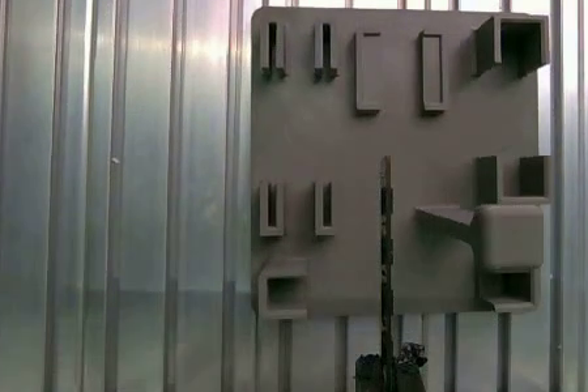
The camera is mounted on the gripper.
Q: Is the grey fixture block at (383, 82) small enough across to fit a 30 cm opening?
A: Yep.
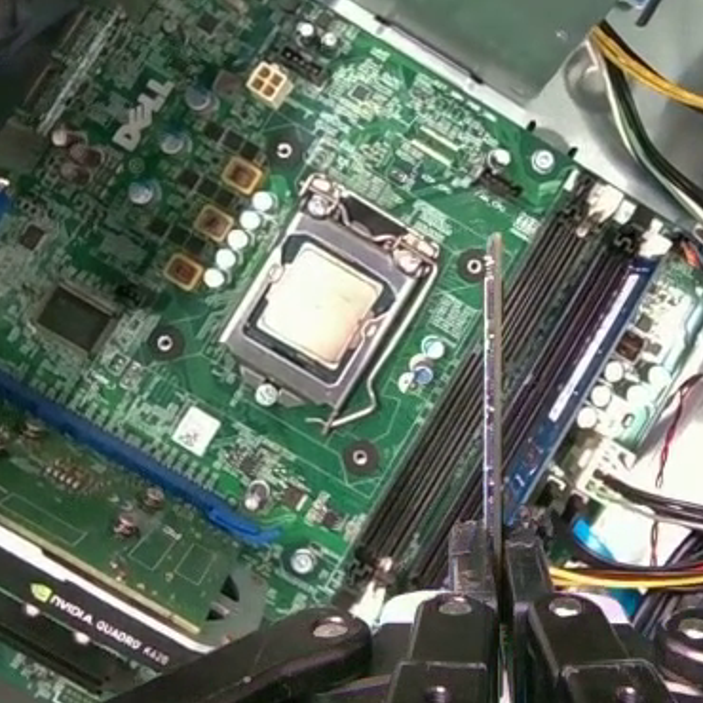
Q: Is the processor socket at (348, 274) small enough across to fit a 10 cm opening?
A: Yep.
